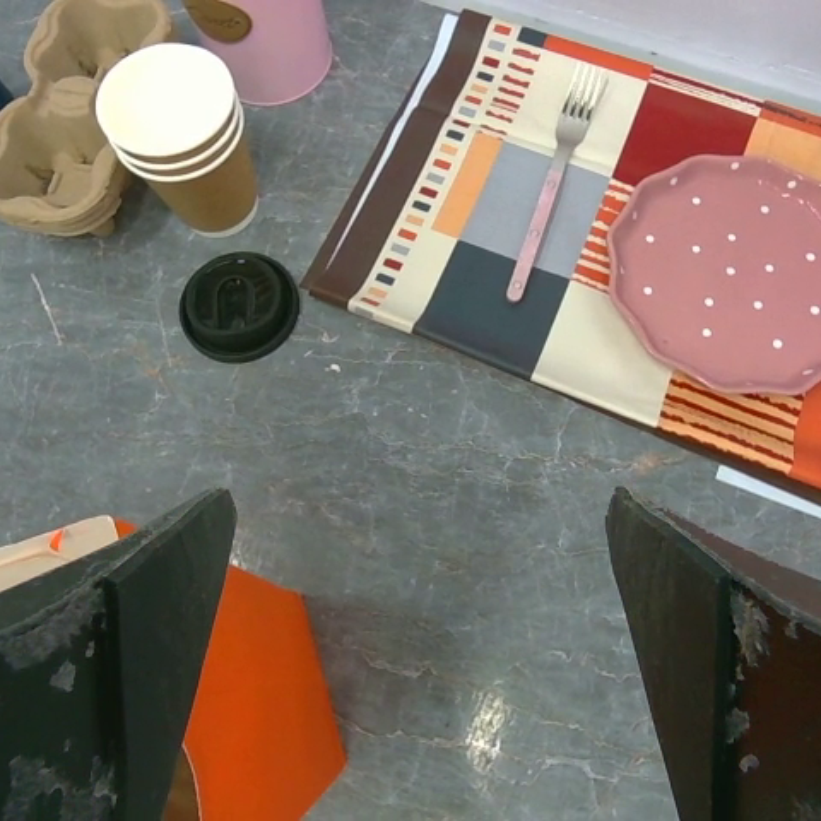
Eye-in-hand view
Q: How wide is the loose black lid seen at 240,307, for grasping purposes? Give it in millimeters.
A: 89mm.
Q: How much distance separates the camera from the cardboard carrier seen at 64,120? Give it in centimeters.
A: 49.9cm.
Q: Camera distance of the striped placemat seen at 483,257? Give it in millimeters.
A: 514mm.
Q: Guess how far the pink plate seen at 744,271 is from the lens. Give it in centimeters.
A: 49.5cm.
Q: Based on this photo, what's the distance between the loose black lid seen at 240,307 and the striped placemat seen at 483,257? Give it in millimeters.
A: 186mm.
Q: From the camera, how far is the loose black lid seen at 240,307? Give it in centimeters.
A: 49.1cm.
